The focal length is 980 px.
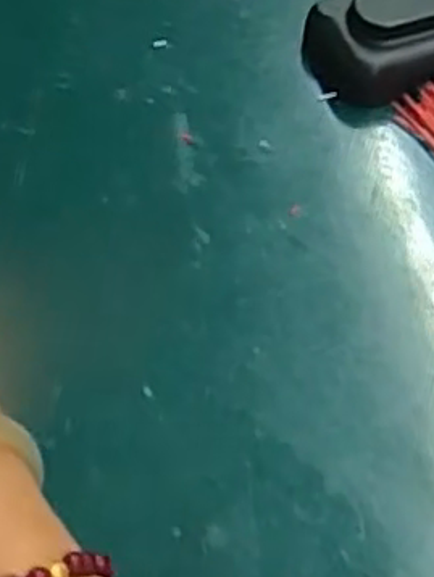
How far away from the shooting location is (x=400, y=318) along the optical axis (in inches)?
12.96

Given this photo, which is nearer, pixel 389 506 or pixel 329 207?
pixel 389 506

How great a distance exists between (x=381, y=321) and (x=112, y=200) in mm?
108

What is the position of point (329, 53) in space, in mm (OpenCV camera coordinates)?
(45, -93, 380)

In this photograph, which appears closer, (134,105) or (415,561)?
(415,561)

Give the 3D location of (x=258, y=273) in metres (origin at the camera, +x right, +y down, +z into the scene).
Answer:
(0.015, -0.006, 0.343)

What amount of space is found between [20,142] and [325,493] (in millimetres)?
177

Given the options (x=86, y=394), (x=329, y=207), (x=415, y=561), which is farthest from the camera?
(x=329, y=207)

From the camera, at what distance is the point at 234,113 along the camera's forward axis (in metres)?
0.378

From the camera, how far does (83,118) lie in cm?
38.2

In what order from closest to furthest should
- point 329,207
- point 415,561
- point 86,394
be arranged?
point 415,561 < point 86,394 < point 329,207

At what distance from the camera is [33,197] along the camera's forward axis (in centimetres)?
36.1

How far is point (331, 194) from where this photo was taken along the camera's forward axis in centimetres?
36.0

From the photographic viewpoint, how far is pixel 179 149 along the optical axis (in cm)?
37.0

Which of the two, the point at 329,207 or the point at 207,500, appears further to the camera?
the point at 329,207

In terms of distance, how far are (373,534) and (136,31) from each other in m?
0.226

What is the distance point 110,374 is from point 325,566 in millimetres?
91

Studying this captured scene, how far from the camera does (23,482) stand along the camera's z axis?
24.7 centimetres

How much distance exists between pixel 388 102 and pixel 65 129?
0.416 ft

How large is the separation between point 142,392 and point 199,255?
0.184 feet

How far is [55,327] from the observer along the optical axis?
0.332m

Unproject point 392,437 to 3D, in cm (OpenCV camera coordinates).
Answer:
(5.5, 4.7, 30.8)

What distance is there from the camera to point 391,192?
0.357 m
